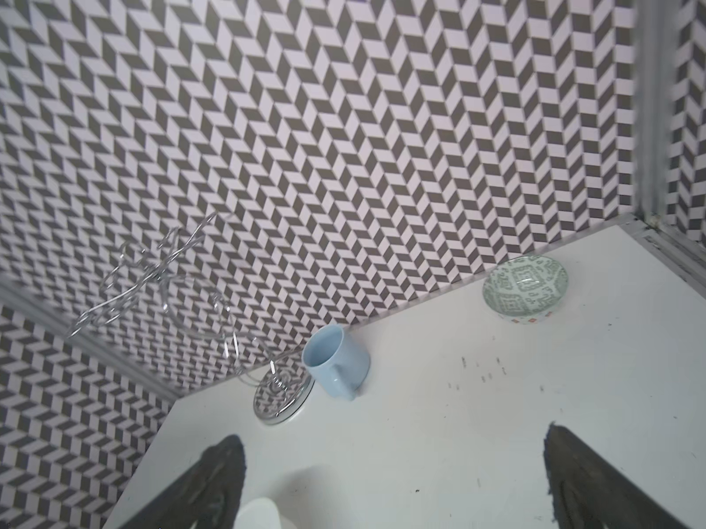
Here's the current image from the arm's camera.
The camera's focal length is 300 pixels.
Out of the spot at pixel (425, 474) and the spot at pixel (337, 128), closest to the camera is the spot at pixel (425, 474).
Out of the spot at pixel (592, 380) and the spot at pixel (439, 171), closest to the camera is the spot at pixel (592, 380).
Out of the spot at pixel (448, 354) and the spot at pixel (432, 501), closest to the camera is the spot at pixel (432, 501).
